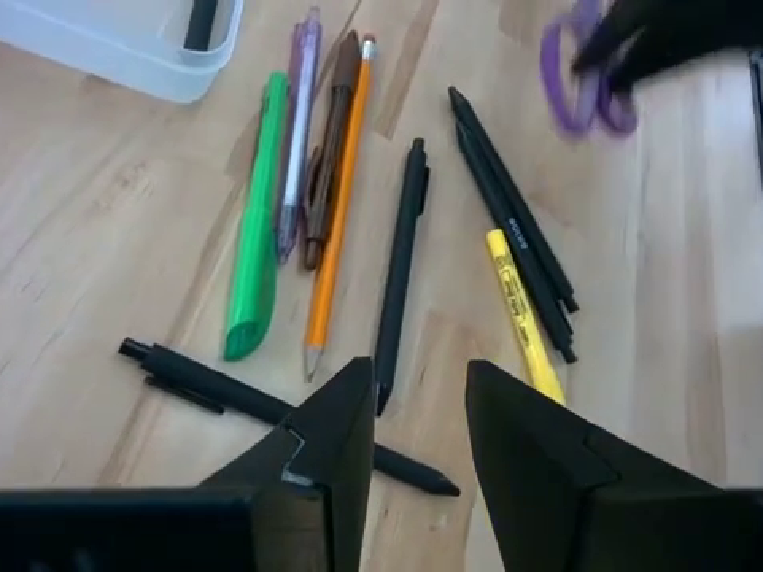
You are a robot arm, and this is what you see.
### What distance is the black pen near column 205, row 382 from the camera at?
Approximately 8.2 inches.

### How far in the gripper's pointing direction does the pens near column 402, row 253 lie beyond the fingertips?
Approximately 6.4 inches.

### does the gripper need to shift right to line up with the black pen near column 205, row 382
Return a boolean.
False

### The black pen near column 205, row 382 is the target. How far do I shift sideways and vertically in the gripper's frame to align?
3.1 inches to the left / 1.9 inches down.

